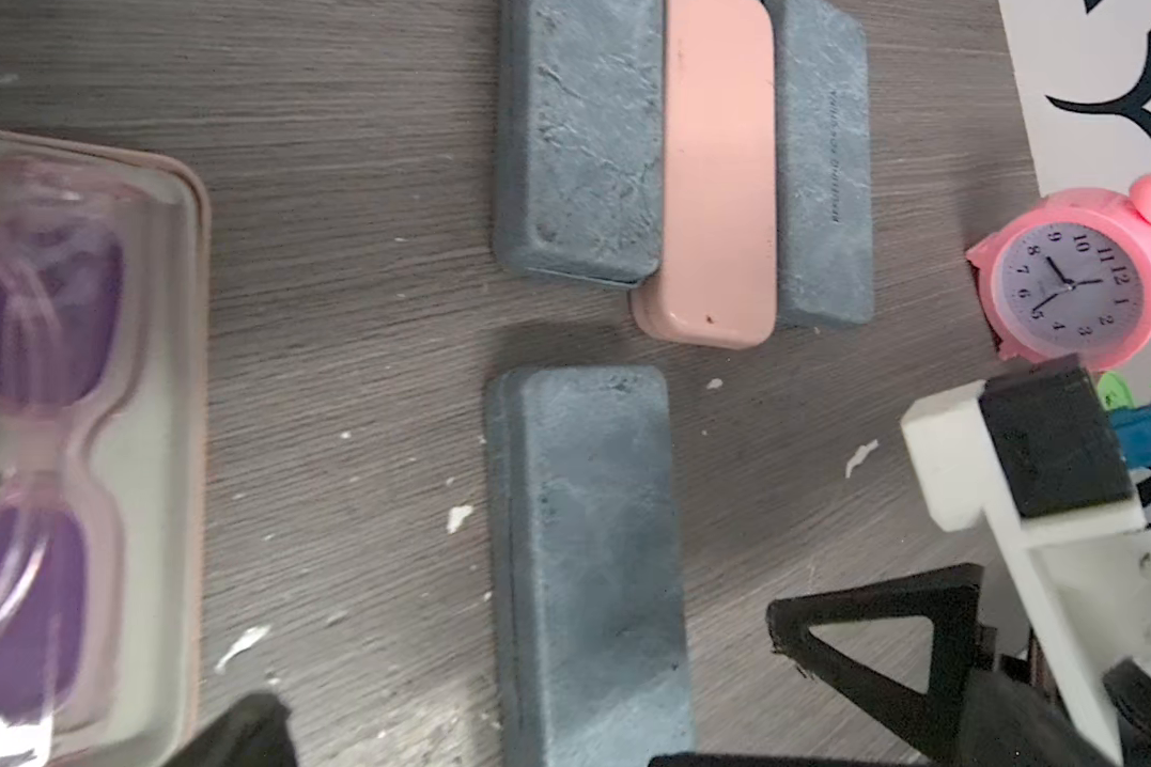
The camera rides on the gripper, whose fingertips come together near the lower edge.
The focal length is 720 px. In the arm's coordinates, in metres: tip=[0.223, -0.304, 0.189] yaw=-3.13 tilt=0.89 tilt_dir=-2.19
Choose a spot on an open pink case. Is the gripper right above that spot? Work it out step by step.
Open pink case: at (152, 603)
Going straight down, the gripper lands at: (309, 596)
Gap right in the image ≈ -0.043 m
Gap up in the image ≈ 0.002 m
Image right, in the arm's axes = (cos(yaw), sin(yaw)) = (cos(-3.13), sin(-3.13)) = (-1.000, -0.012)
Image up, in the arm's axes = (-sin(yaw), cos(yaw)) = (0.012, -1.000)
Move = gap right * image right + gap up * image up = -0.043 * (-1.000, -0.012) + 0.002 * (0.012, -1.000) = (0.043, -0.001) m
Target = tip + move = (0.223, -0.304) + (0.043, -0.001) = (0.266, -0.305) m
Length of the move = sqrt(0.043^2 + (-0.001)^2) = 0.043 m
Lined up (within 0.02 m)? 0.043 >= 0.02, so no
